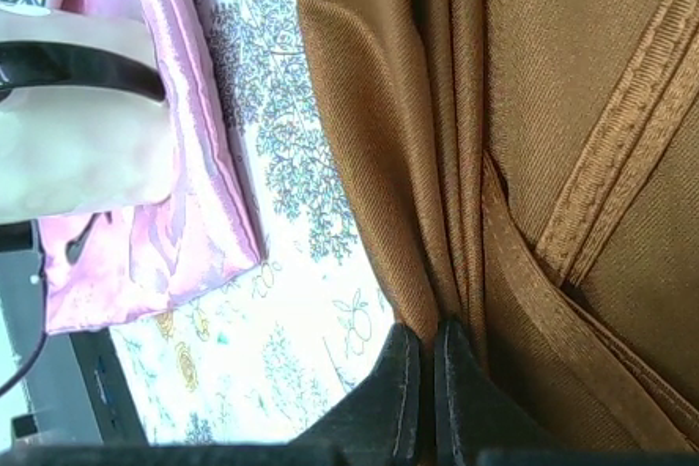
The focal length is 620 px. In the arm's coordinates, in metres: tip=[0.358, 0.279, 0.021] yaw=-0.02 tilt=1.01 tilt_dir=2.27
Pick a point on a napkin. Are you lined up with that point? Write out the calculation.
Napkin: at (673, 188)
Spot straight below the gripper: (459, 329)
Gap right in the image ≈ 0.054 m
Gap up in the image ≈ 0.038 m
Image right, in the arm's axes = (cos(yaw), sin(yaw)) = (cos(-0.02), sin(-0.02)) = (1.000, -0.020)
Image up, in the arm's axes = (-sin(yaw), cos(yaw)) = (0.020, 1.000)
Move = gap right × image right + gap up × image up = 0.054 × (1.000, -0.020) + 0.038 × (0.020, 1.000) = (0.055, 0.037) m
Target = tip + move = (0.358, 0.279) + (0.055, 0.037) = (0.413, 0.316) m
Distance to move = √(0.055² + 0.037²) = 0.066 m
Lined up (within 0.02 m)? 0.066 ≥ 0.02, so no
